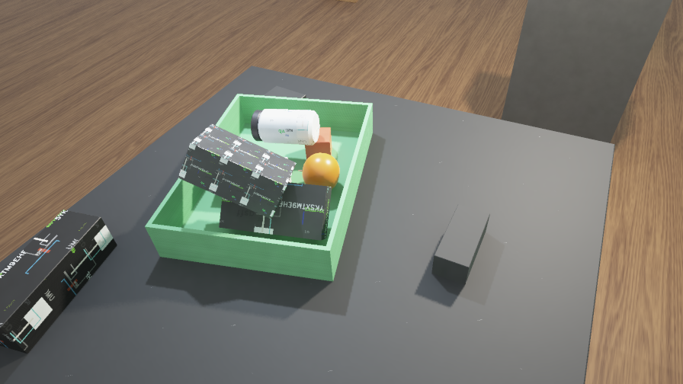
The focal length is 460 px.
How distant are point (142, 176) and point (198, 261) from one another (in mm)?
281

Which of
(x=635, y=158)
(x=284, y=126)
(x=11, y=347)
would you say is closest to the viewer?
(x=11, y=347)

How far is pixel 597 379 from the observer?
1297 millimetres

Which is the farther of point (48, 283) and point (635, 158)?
point (635, 158)

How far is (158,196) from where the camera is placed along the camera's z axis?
88.6 centimetres

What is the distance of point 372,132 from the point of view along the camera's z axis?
1.00m

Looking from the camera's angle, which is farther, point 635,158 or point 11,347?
point 635,158

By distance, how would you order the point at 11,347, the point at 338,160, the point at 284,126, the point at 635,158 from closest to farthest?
the point at 11,347 < the point at 284,126 < the point at 338,160 < the point at 635,158

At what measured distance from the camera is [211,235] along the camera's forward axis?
70.3 cm

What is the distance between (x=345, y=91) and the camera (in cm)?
113.7

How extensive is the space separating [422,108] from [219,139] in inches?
20.32

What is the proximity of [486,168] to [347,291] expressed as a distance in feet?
1.28

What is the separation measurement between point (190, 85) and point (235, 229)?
2064 mm

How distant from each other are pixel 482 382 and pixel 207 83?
7.957 feet

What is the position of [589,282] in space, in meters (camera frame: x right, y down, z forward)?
(0.377, 0.137, 0.696)

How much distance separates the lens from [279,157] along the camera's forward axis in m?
0.78

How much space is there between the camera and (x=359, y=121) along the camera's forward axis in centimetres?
98.1

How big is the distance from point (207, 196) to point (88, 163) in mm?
1580

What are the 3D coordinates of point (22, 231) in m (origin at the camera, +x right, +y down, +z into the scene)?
(-1.281, 0.158, 1.840)

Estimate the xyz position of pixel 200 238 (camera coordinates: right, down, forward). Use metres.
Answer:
(-0.219, 0.073, 0.714)

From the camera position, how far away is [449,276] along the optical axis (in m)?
0.70

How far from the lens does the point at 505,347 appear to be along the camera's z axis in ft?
2.05

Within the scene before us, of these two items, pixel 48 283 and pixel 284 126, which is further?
pixel 284 126
